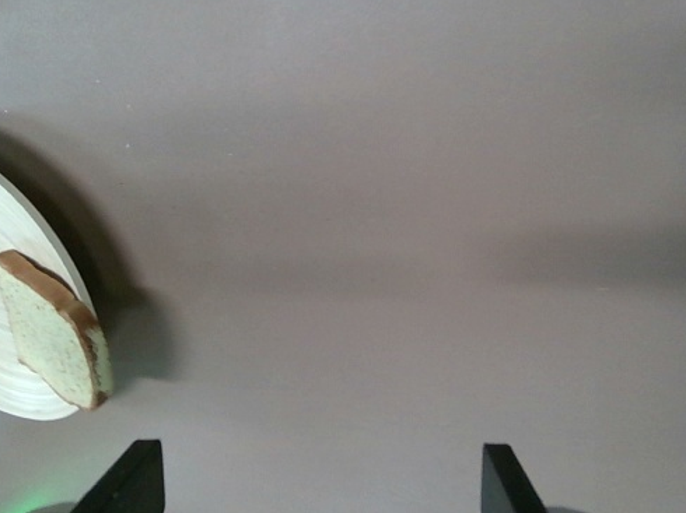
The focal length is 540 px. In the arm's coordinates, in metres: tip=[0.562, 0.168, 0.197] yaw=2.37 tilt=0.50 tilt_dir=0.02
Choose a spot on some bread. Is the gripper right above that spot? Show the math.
Bread: pixel (59, 338)
Going straight down, the gripper lands at: (458, 219)
Error right in the picture ≈ -0.298 m
Error up in the picture ≈ -0.120 m
Picture right, in the arm's axes = (cos(yaw), sin(yaw)) = (cos(2.37), sin(2.37)) = (-0.717, 0.697)
Picture up, in the arm's axes = (-sin(yaw), cos(yaw)) = (-0.697, -0.717)
Move = error right · picture right + error up · picture up = -0.298 · (-0.717, 0.697) + (-0.120) · (-0.697, -0.717) = (0.297, -0.122) m
Target = tip + move = (0.562, 0.168) + (0.297, -0.122) = (0.859, 0.046) m
Length of the move = √(0.297² + (-0.122)²) = 0.321 m
Lined up (within 0.02 m)? 0.321 ≥ 0.02, so no
